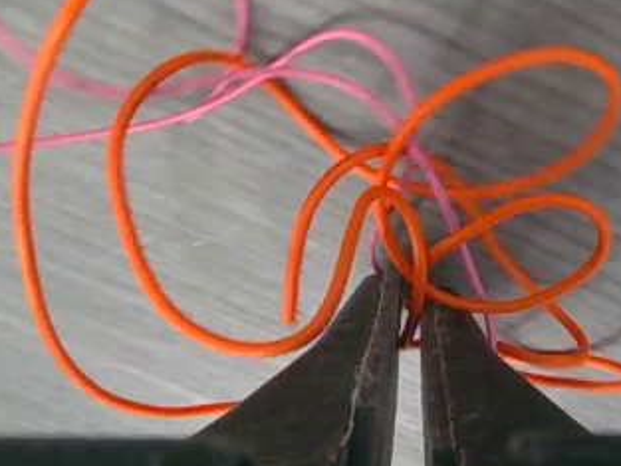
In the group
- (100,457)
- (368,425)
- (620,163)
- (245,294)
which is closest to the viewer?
(100,457)

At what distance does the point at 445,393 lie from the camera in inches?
3.62

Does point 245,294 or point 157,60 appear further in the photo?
point 245,294

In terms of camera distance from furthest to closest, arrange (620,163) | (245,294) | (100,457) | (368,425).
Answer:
(245,294) > (620,163) > (368,425) > (100,457)

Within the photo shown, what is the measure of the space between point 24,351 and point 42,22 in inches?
3.17

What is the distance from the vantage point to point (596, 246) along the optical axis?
138mm

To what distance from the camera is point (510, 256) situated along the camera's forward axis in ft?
0.47

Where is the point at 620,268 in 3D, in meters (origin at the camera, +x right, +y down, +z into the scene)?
(0.052, 0.006, 0.140)

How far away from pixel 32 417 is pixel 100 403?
20 millimetres

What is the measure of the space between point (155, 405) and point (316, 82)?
9.0 cm

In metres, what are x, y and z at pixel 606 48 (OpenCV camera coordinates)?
(0.042, -0.026, 0.115)

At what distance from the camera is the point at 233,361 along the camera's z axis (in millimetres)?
177

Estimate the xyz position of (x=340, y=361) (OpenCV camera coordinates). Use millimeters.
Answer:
(4, 15, 104)

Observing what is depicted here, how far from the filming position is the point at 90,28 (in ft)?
0.44

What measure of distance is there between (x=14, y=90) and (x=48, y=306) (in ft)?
0.17

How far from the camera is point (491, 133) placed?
0.13 m

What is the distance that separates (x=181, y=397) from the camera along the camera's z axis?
0.617 feet

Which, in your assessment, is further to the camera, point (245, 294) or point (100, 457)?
point (245, 294)

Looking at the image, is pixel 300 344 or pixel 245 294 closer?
pixel 300 344

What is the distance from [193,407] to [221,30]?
0.291 feet

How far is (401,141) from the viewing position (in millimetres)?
131

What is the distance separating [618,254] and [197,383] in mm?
91

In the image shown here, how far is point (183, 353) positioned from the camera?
7.03 inches
